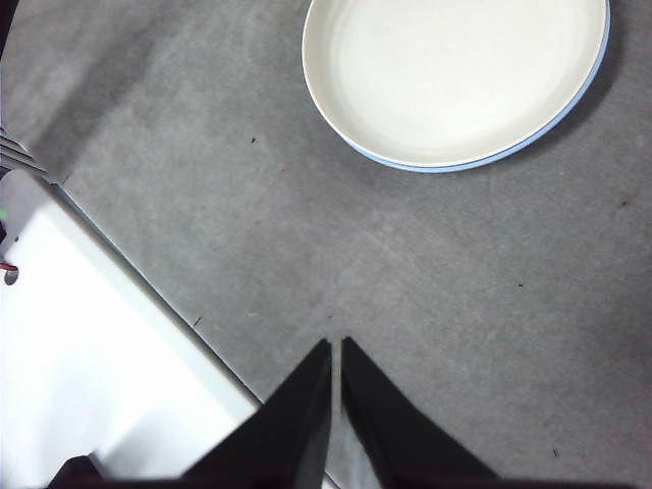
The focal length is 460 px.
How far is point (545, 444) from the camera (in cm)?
26.9
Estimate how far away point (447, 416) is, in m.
0.29
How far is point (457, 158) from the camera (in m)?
0.31
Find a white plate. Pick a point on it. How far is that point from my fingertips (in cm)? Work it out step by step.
Where the fingertips would meet: at (337, 353), depth ~ 12.3 cm
White plate: at (431, 86), depth ~ 33.7 cm
Ahead = object depth - fingertip depth = 33.7 - 12.3 = 21.4 cm
Right of the fingertips ~ 7.0 cm
Down from the fingertips ~ -14.5 cm
Straight-line distance = sqrt(ahead**2 + right**2 + down**2) = sqrt(21.4**2 + 7.0**2 + (-14.5)**2) = 26.8 cm
